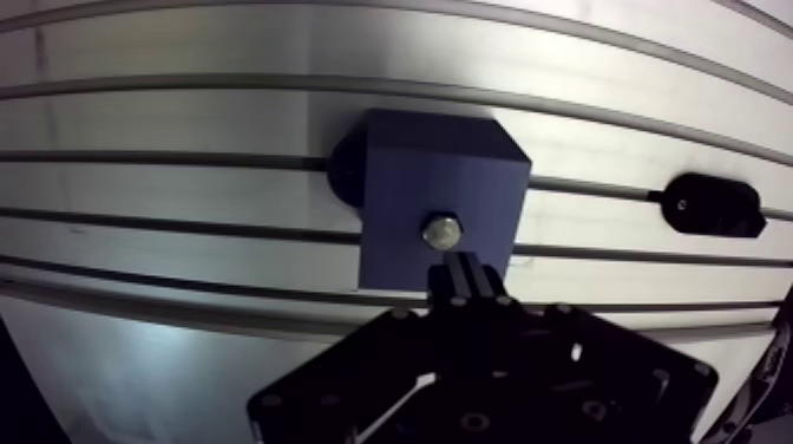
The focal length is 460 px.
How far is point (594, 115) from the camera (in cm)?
25.6
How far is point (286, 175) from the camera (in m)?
0.272
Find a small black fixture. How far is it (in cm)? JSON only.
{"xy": [712, 203], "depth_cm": 26.0}
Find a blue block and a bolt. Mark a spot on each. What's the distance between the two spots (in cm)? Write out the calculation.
Blue block: pixel (407, 177), depth ≈ 19.7 cm
Bolt: pixel (440, 233), depth ≈ 20.6 cm
Difference in the image plane ≈ 2.9 cm
Depth difference = 20.6 − 19.7 = 0.9 cm
Distance = √(difference in the image plane² + depth difference²) = √(2.9² + 0.9²) = 3.0 cm
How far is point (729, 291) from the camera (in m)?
0.322
